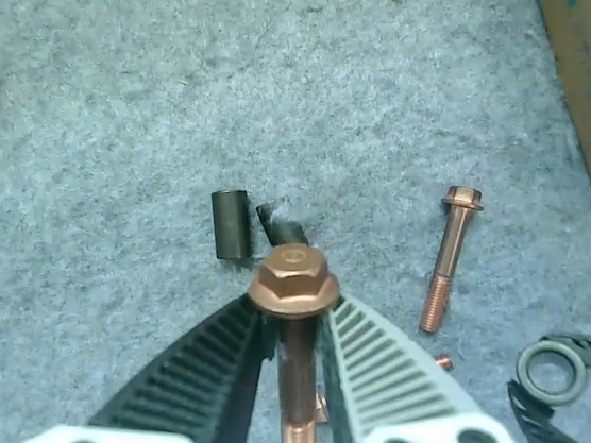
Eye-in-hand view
1. What is the depth value of the spare sleeve @ (233, 223), in cm?
About 23.7 cm
2. What's the distance to the surface at (420, 71) from the camera position, in cm?
About 24.7 cm
3. Which object has the greater depth, the surface at (541, 9) or the copper bolt @ (293, 287)?
The surface at (541, 9)
4. What depth would a depth sensor at the camera report for the surface at (55, 199), in cm?
About 25.8 cm
5. Is it more than 44 cm from the camera to the surface at (86, 356)?
No
6. What's the depth to the surface at (476, 254), in cm?
About 24.3 cm
7. Along the viewing direction, how far away is the surface at (459, 28), in cm?
About 24.6 cm
8. Less than 10 cm between the lens and the surface at (132, 253)?
No
